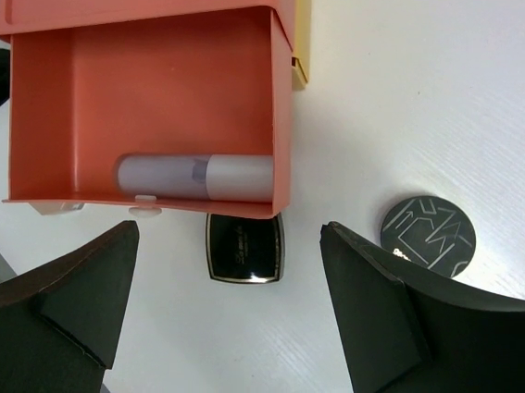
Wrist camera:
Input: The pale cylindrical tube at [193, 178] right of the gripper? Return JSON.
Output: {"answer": false}
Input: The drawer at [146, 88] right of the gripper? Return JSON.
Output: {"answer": false}
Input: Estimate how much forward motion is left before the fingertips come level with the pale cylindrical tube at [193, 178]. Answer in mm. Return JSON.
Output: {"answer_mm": 72}
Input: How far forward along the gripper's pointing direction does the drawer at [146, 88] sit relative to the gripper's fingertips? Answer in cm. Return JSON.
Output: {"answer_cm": 15.1}
